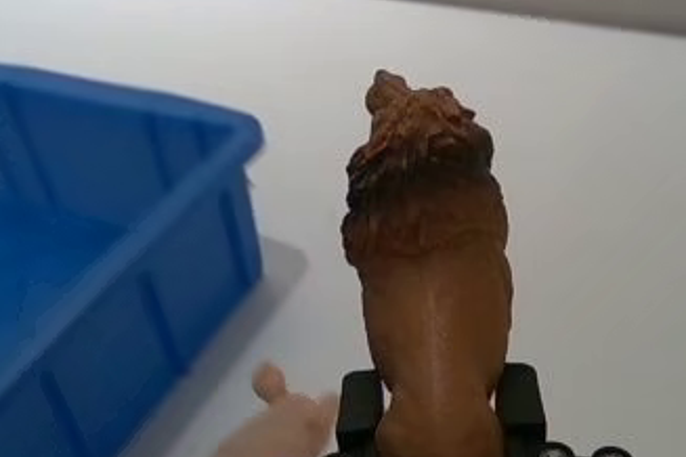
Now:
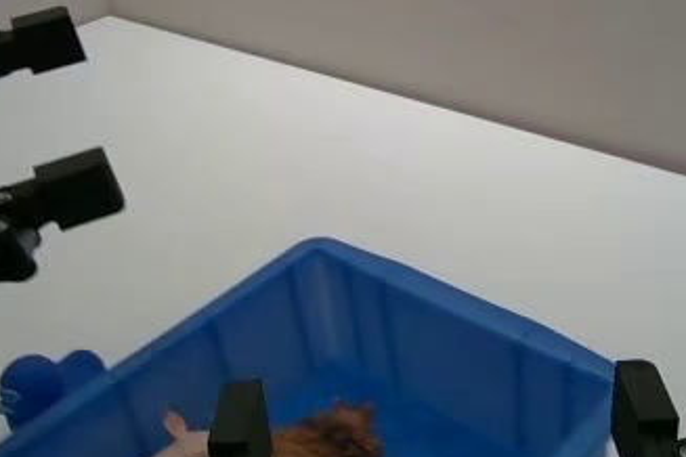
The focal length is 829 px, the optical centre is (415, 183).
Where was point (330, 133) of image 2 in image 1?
out of view
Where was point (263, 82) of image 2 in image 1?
out of view
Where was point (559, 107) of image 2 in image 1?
out of view
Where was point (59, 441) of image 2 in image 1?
out of view
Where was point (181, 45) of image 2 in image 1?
out of view
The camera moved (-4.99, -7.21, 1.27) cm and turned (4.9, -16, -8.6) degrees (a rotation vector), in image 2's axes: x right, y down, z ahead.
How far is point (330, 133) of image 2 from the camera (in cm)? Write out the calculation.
Match in image 1: out of view, so can't triangulate
Estimated depth ≈ 64.6 cm
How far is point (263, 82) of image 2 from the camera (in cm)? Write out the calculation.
Match in image 1: out of view, so can't triangulate
Estimated depth ≈ 73.7 cm
